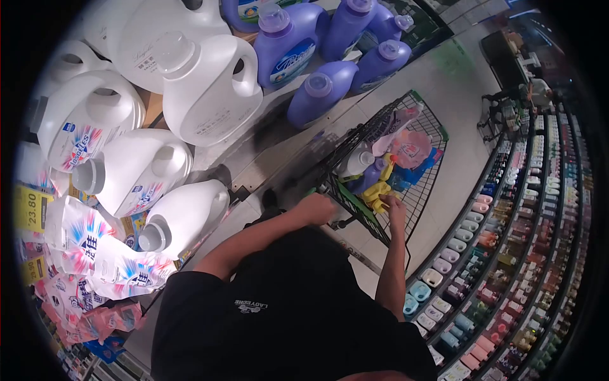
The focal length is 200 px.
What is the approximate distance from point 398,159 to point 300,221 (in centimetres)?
67.9

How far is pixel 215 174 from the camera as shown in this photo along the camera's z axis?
22.38 inches

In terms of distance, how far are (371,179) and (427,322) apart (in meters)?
1.461

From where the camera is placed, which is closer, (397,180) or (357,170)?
(357,170)

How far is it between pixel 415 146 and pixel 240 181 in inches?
35.13

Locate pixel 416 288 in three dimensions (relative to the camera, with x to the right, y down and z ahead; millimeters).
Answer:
(1061, 865, 1598)

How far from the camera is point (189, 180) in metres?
0.466

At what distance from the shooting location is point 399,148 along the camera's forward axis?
3.068ft

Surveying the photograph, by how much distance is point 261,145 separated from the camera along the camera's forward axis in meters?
0.598

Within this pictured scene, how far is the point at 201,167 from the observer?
47.6cm

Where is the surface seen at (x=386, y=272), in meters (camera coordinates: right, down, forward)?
(0.222, 0.206, 0.518)

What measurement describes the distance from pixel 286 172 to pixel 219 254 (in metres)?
1.154

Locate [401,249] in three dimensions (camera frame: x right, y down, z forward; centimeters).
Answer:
(27.1, 14.2, 52.5)

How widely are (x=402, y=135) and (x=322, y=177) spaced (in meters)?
0.620

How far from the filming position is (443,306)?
4.146 ft

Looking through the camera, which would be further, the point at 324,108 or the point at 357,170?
the point at 357,170

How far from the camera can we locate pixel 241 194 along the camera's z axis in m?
0.608

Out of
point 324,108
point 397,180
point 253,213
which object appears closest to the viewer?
point 324,108

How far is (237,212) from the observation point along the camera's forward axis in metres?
1.352

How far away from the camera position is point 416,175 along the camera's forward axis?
2.984ft

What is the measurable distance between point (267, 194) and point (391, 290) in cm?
114.6

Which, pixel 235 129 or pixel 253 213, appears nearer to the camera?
pixel 235 129

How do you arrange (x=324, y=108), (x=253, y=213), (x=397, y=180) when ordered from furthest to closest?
(x=253, y=213) > (x=397, y=180) > (x=324, y=108)
